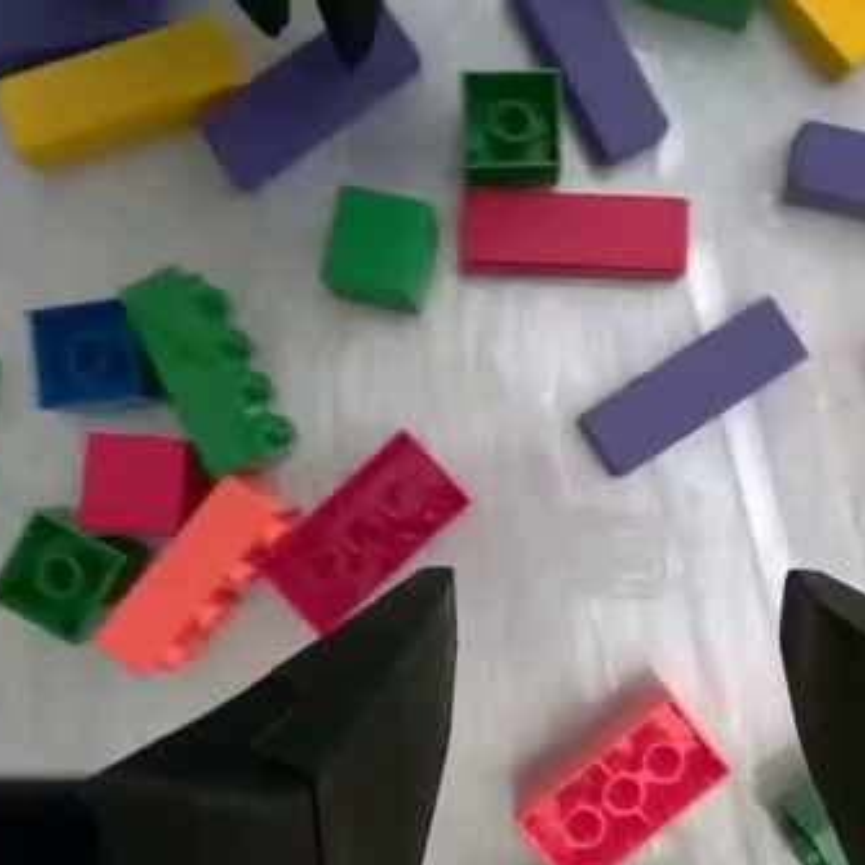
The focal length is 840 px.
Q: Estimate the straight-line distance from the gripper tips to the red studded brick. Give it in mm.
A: Close to 176 mm.
